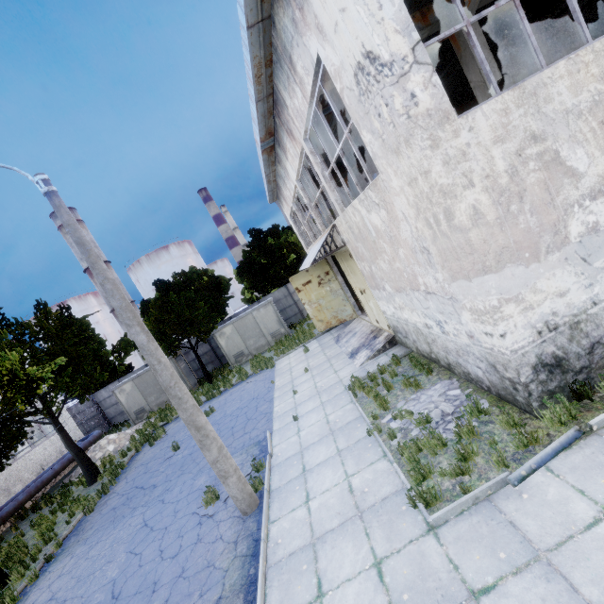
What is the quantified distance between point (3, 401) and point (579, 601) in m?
18.0

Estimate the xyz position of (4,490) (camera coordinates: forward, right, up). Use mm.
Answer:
(17312, -17069, -10793)

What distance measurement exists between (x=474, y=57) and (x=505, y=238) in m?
5.88

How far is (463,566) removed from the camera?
13.3ft

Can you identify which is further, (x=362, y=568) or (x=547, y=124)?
(x=547, y=124)

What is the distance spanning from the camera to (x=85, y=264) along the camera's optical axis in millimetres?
68688

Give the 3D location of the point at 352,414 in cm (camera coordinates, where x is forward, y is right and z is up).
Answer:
(893, 149, -333)

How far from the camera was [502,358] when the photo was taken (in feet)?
18.2

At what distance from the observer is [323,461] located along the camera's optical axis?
7617 millimetres

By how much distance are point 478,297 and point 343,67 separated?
186 inches

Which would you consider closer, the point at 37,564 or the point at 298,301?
the point at 37,564

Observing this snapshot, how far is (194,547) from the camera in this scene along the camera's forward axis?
23.5 ft

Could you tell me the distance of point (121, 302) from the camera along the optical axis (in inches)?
265

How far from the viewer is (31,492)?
16484mm

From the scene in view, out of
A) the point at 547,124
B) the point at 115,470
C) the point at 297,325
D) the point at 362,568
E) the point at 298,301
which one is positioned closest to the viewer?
the point at 362,568

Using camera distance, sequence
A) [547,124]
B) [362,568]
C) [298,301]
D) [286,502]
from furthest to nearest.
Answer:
[298,301] → [286,502] → [547,124] → [362,568]

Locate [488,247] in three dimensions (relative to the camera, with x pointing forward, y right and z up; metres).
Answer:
(5.14, 3.18, 0.92)

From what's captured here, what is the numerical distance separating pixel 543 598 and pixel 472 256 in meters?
4.46

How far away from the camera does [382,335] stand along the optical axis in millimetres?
12680

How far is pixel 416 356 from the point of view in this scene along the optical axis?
9375mm

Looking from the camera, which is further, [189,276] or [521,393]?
[189,276]

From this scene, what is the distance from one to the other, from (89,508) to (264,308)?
1534 cm

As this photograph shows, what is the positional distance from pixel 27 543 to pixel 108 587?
8589mm
